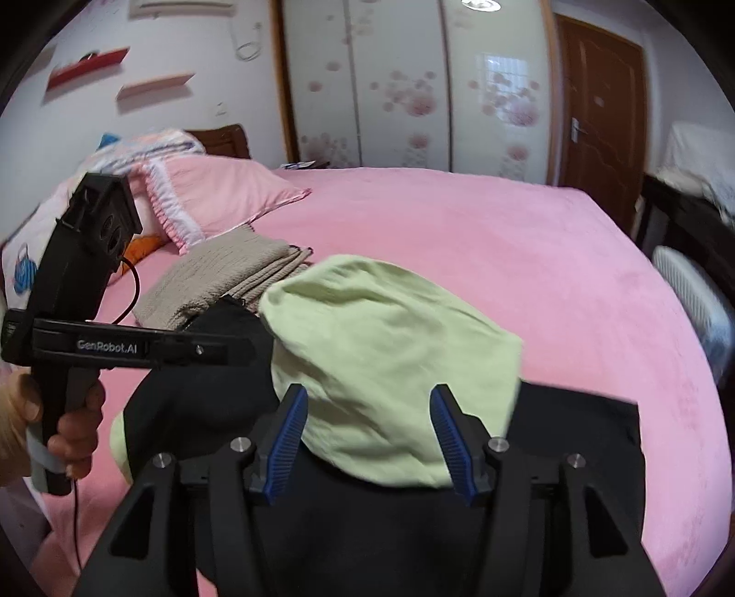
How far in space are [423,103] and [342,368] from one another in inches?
78.79

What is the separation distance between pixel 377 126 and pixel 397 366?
6.816ft

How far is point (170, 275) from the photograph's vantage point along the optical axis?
17.51 inches

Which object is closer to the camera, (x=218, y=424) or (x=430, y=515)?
(x=430, y=515)

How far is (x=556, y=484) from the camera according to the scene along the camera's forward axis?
59 millimetres

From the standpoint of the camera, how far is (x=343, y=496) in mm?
195

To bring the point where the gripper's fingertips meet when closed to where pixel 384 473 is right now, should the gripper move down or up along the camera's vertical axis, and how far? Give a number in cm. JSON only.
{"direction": "down", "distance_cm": 7.8}

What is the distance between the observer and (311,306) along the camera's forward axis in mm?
204

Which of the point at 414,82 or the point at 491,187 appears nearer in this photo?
the point at 491,187

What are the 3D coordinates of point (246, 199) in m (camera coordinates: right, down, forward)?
(-0.405, -0.383, 0.816)

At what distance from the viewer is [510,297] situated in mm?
390

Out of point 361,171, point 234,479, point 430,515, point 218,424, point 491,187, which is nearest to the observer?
point 234,479

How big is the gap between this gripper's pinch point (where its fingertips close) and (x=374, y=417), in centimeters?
5.7

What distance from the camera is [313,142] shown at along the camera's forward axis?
2001 mm

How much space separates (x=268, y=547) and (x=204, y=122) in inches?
81.15

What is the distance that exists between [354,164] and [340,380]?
7.215 feet

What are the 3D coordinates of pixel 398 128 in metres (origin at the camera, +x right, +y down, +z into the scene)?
(0.208, -1.320, 1.675)

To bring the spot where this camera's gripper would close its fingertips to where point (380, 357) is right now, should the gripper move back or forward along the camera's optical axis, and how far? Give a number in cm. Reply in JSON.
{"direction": "forward", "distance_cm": 6.4}

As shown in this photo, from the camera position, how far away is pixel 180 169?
63.0cm

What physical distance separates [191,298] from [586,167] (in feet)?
9.16

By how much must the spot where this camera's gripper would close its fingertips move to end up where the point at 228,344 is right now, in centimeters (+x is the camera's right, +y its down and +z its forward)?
(-8.9, -1.8, 3.2)

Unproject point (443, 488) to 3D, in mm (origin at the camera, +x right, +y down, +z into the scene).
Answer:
(59, 139, 190)

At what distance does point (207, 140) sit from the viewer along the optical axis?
1.26m

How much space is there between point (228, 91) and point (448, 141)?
1.59 meters

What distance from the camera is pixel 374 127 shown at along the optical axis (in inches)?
68.39

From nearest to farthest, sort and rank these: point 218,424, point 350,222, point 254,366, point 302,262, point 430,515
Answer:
point 430,515, point 218,424, point 254,366, point 302,262, point 350,222

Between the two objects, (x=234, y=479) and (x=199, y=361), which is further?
(x=199, y=361)
